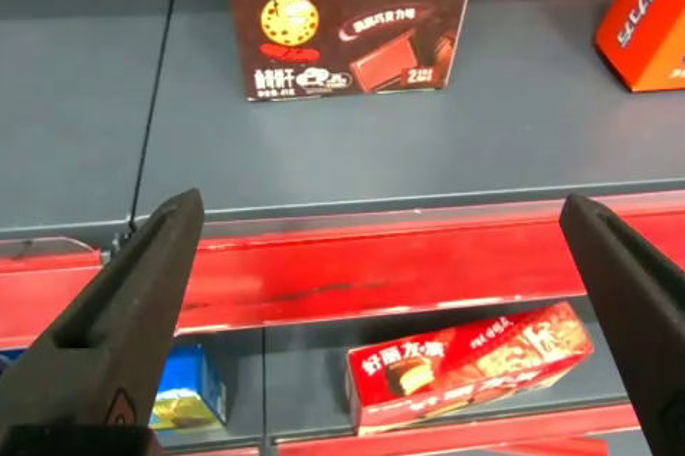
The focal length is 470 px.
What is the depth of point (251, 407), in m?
0.53
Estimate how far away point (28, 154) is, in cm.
19.2
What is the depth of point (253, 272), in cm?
18.1
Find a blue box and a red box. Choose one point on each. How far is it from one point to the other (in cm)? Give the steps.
Blue box: at (182, 386), depth ~ 42.9 cm
Red box: at (471, 366), depth ~ 45.4 cm
Gap in the image plane ~ 27.1 cm
Depth gap = 45.4 - 42.9 = 2.5 cm
Distance = sqrt(gap in the image plane**2 + depth gap**2) = sqrt(27.1**2 + 2.5**2) = 27.2 cm
